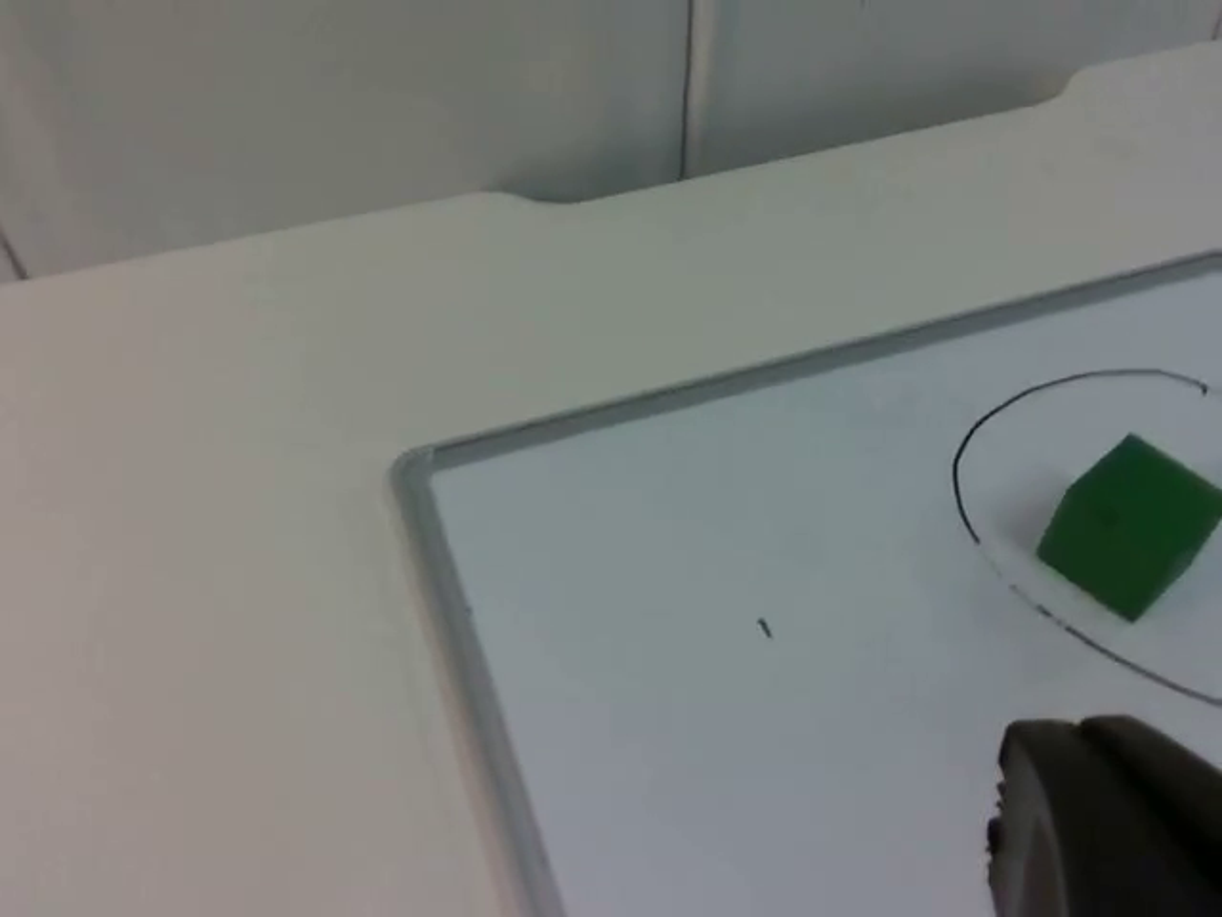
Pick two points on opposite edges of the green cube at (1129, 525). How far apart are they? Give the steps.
Physical size ≈ 6.7 cm
Edges: (1085, 590), (1175, 460)
Apparent size = √((1175 - 1085)² + (590 - 460)²) = 158 px
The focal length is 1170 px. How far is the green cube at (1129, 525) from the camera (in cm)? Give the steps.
Depth = focal length × physical size / apparent size = 1170 × 6.7 / 158 = 49.6 cm
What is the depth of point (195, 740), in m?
0.474
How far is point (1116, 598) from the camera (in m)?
0.512
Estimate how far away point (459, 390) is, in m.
0.601
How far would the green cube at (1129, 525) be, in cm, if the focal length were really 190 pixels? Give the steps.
Depth = focal length × physical size / apparent size = 190 × 6.7 / 158 = 8.1 cm
